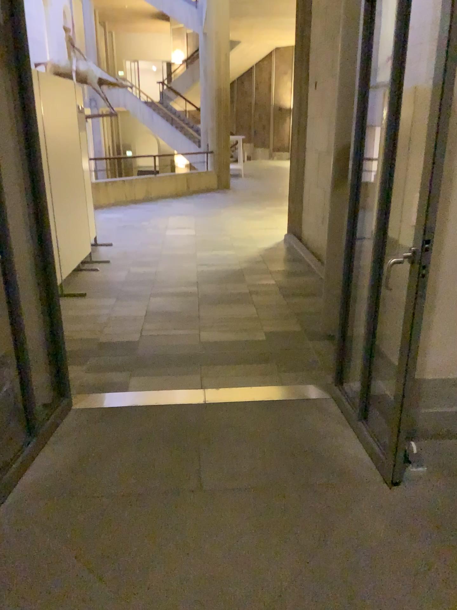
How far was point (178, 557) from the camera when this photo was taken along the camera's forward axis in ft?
6.15

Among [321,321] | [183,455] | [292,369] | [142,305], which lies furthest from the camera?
[142,305]

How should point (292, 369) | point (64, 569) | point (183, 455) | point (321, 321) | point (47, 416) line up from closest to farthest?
point (64, 569) < point (183, 455) < point (47, 416) < point (292, 369) < point (321, 321)

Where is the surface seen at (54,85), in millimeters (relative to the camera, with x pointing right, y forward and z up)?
(-1556, 4566, 1911)

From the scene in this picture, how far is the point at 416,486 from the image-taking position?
2240 mm

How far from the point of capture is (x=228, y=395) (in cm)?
300

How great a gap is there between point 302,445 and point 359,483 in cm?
36

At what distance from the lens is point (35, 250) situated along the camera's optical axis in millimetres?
2561

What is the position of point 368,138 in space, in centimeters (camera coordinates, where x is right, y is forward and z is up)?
(64, 229, 72)

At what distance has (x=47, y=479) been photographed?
228 centimetres

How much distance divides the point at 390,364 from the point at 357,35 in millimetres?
1574

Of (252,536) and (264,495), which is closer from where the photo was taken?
(252,536)

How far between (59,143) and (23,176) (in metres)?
2.26

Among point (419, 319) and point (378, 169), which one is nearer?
point (419, 319)

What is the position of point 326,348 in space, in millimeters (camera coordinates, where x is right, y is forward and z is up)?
(698, 3590, -351)

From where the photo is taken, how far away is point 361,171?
7.85ft

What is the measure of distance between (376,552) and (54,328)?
1.91 metres

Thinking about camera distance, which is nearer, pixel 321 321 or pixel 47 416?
pixel 47 416

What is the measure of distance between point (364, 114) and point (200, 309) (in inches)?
94.2

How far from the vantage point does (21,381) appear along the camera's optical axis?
8.20 ft

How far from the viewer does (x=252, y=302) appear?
451 centimetres

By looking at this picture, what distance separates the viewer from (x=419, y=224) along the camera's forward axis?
1.88 m

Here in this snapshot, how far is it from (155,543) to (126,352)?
176 cm
